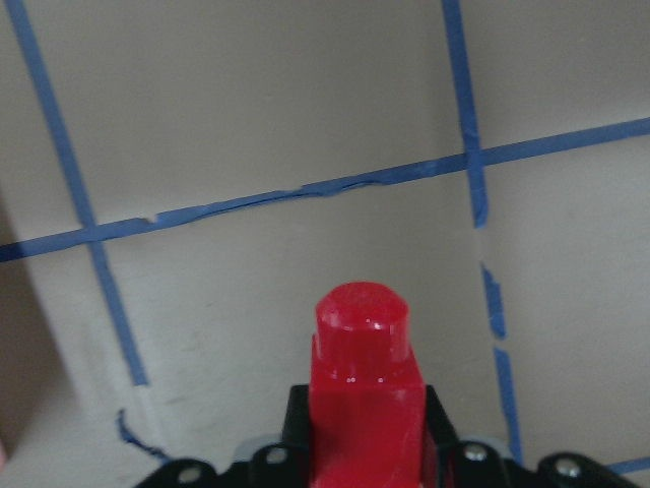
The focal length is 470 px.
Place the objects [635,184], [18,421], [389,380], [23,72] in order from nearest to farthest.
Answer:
[389,380]
[23,72]
[635,184]
[18,421]

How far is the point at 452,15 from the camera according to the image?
0.266m

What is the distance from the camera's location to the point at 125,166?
0.278 meters

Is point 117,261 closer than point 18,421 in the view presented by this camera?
Yes

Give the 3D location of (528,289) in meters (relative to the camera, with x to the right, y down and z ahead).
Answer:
(0.129, 0.029, 0.303)

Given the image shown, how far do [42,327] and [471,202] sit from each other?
28.0 cm

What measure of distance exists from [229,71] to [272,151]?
5.1cm

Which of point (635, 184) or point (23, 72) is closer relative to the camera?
point (23, 72)

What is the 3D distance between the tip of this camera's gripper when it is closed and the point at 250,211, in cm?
15.9

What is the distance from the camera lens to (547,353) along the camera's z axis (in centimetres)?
31.4

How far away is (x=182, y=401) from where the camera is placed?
31.2 centimetres

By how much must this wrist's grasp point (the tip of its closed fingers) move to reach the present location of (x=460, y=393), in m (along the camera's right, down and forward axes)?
(0.078, 0.043, 0.158)

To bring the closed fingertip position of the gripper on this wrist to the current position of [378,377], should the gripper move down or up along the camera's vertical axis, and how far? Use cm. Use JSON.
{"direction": "up", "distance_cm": 2.2}

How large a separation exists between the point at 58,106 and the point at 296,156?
0.454ft

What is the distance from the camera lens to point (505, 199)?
29.0 cm

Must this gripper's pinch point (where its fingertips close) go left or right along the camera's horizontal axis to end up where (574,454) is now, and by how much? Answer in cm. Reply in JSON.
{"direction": "right", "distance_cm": 4.5}

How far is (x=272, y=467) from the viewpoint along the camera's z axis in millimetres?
108

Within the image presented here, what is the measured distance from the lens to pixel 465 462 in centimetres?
10.8

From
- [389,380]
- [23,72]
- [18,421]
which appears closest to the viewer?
[389,380]

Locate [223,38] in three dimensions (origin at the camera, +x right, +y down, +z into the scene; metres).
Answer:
(-0.058, -0.115, 0.264)

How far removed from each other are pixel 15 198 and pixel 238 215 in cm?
13.2

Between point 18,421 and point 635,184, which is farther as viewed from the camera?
point 18,421

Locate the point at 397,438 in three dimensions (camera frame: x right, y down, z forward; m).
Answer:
(0.018, 0.050, 0.120)

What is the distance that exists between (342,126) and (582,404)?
24.8cm

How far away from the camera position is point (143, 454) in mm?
321

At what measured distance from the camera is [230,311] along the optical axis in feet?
0.982

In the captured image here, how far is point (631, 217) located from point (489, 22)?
149 mm
